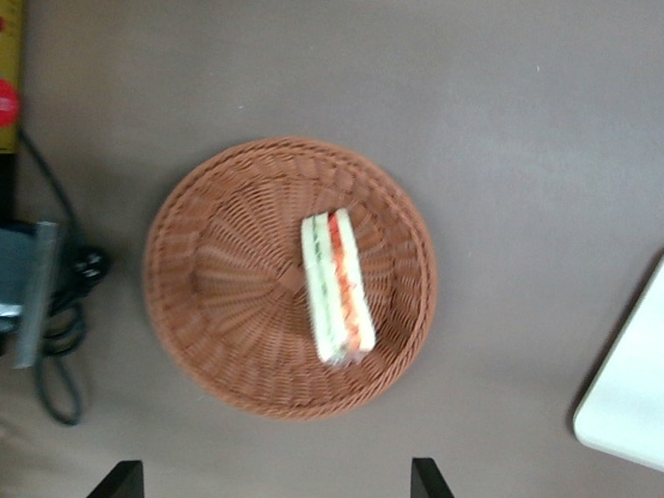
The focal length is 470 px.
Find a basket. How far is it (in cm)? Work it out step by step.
Location: (196, 269)
Edges: (144, 278), (436, 278)
Size in the image = 436 - 144 = 292 px
Real size: about 28.9 cm
Depth = focal length * real size / size in the image = 470 * 28.9 / 292 = 46.5 cm
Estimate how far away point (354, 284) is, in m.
0.424
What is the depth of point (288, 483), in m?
0.585
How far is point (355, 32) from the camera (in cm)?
44.6
